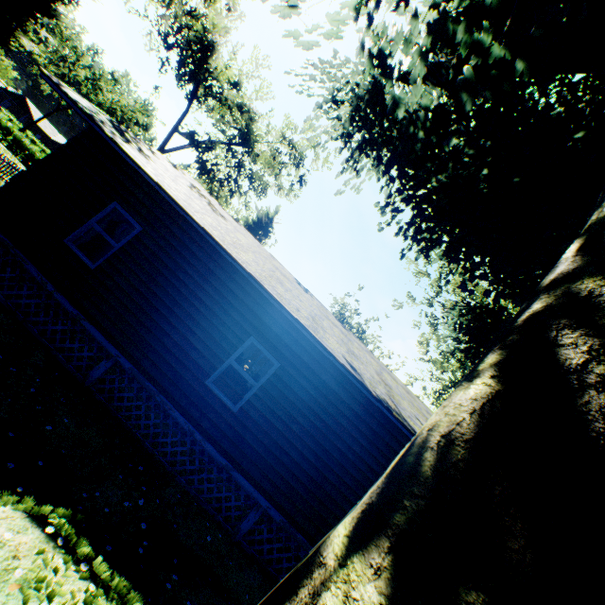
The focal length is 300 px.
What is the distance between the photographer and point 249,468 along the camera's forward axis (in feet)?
23.7

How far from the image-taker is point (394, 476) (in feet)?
6.00

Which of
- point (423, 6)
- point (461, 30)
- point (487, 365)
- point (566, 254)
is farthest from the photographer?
point (423, 6)

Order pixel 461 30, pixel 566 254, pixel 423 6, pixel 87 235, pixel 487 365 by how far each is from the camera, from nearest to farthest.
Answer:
1. pixel 487 365
2. pixel 566 254
3. pixel 461 30
4. pixel 423 6
5. pixel 87 235

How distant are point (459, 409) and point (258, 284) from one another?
212 inches

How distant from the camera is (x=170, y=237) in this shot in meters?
7.91

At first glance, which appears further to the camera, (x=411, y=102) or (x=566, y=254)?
(x=411, y=102)

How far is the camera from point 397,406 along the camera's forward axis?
763 cm

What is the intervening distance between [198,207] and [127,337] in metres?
3.89

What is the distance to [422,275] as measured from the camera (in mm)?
30578

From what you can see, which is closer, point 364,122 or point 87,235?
point 364,122

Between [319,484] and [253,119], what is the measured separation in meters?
27.0

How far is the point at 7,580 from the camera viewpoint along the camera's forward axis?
2.67 metres

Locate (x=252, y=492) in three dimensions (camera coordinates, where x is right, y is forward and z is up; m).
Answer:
(-1.15, 7.04, -4.43)

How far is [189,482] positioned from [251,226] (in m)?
28.6

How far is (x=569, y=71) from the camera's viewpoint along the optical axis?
550 cm

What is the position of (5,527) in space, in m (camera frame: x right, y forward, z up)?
(-2.94, 2.99, -2.23)

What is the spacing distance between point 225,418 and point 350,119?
8563 millimetres

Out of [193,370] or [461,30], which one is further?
[193,370]

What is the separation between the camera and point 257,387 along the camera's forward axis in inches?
297

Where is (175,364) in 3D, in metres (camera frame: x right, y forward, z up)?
(-3.11, 7.40, -1.51)

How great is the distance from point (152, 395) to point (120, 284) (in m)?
2.87

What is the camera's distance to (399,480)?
1.77 m
